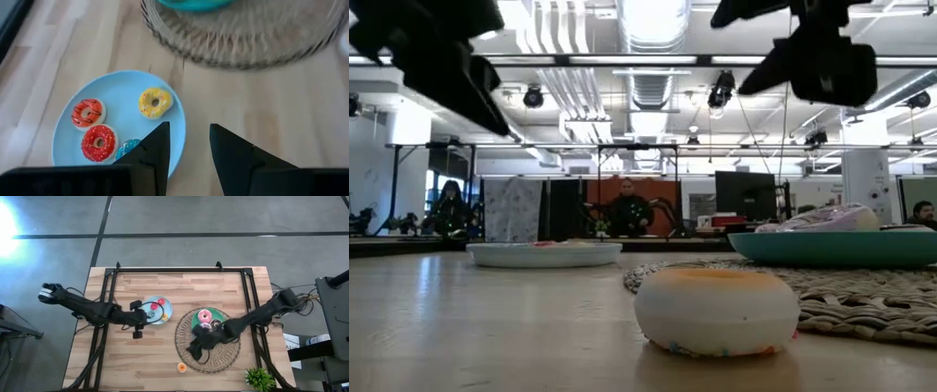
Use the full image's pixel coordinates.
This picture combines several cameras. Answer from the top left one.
Operator: Is the fingertip distance to the light-blue plate at (x=65, y=138) shorter than 41 centimetres? Reply YES or NO.
Robot: YES.
